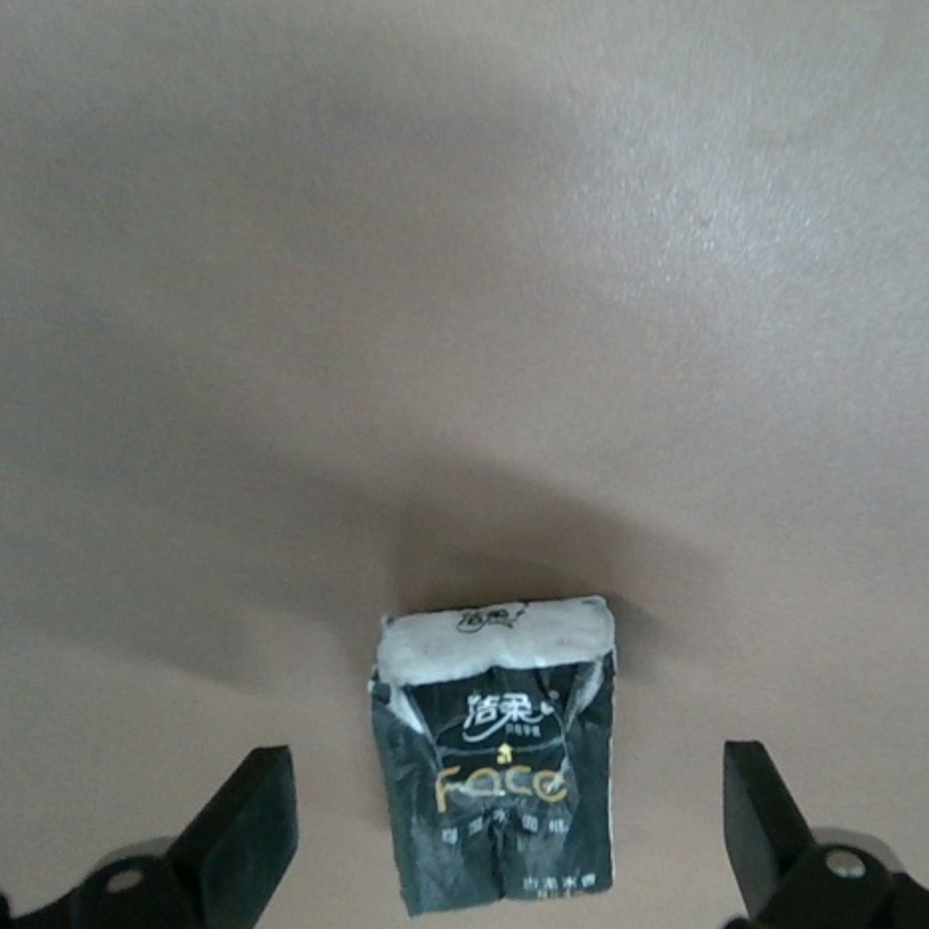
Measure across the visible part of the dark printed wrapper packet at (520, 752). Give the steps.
Actual span ≈ 4.9 cm
Endpoints: (382, 768), (609, 742)
Span in pixels = √((609 - 382)² + (768 - 742)²) = 228 px
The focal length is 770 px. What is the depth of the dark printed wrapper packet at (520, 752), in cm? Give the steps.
Depth = focal length × actual span / span in pixels = 770 × 4.9 / 228 = 16.5 cm
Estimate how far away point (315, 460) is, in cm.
16.5
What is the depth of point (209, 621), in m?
0.177
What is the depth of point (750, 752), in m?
0.141
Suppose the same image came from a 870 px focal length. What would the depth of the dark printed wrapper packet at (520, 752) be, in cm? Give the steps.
Depth = focal length × actual span / span in pixels = 870 × 4.9 / 228 = 18.7 cm
